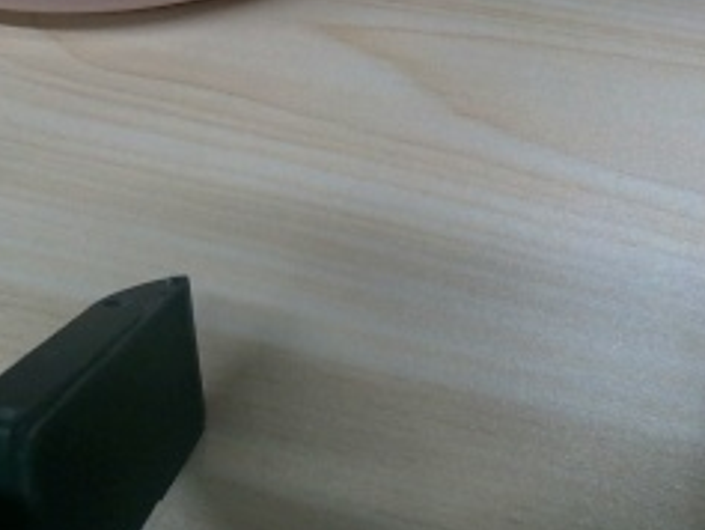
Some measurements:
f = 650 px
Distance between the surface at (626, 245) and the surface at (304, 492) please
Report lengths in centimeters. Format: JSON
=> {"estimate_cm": 6.7}
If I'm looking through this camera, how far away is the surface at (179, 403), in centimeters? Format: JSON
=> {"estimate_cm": 8.1}
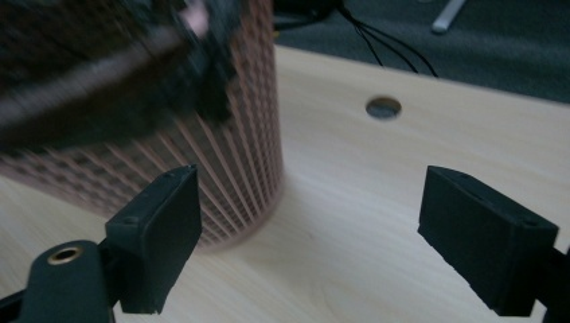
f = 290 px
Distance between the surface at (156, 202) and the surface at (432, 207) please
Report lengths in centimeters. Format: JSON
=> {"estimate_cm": 8.0}
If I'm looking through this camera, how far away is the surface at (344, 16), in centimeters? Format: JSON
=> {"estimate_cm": 174.6}
